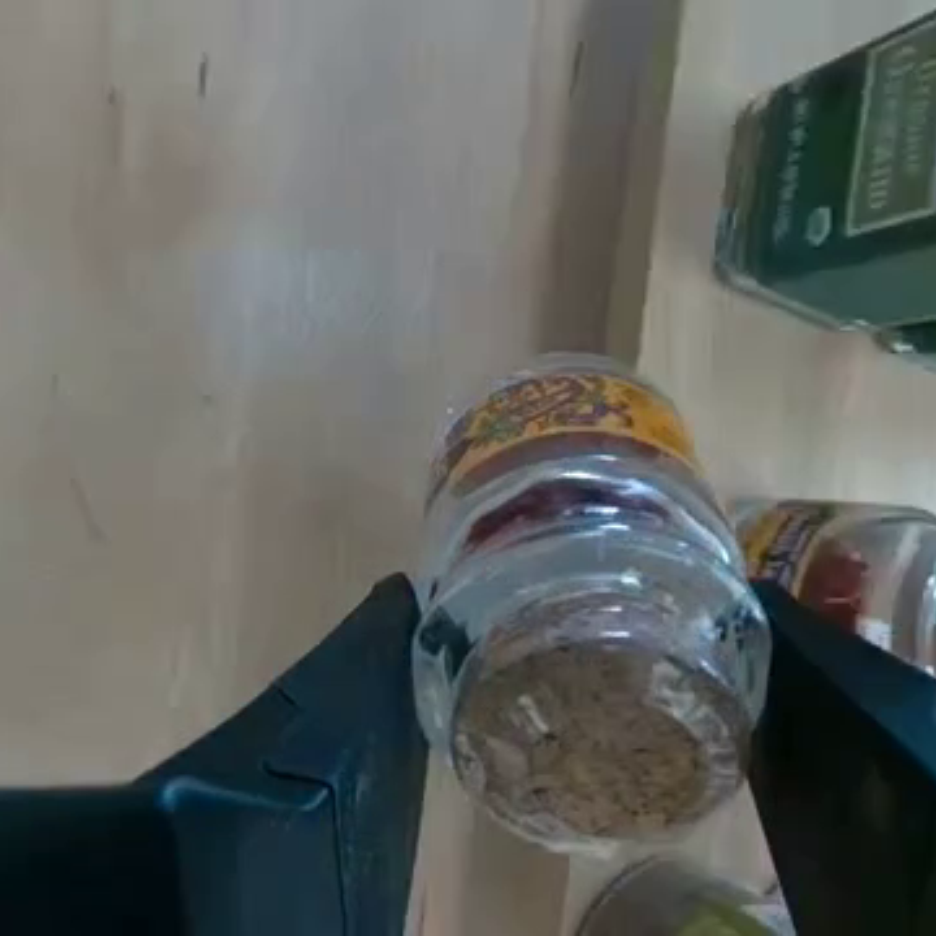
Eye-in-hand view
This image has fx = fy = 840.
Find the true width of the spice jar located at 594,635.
~3.5 cm
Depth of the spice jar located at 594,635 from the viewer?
~7.9 cm
